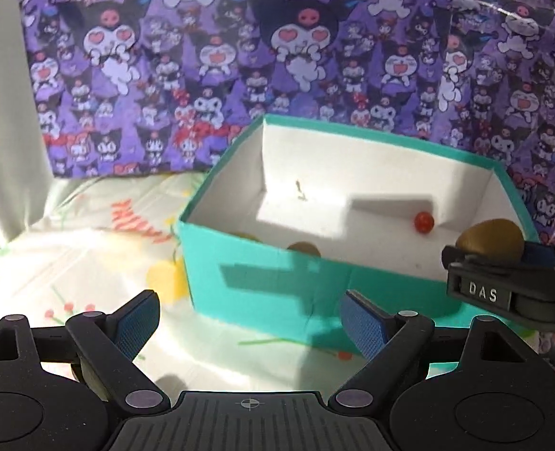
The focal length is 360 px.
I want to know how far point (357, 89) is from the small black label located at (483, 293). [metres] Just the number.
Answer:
0.292
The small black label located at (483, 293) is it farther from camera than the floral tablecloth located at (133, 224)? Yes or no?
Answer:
No.
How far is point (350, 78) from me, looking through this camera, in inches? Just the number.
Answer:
15.0
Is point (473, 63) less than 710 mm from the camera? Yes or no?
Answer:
Yes.
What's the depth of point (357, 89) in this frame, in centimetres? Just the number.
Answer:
39.0
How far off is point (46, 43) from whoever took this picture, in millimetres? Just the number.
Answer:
302
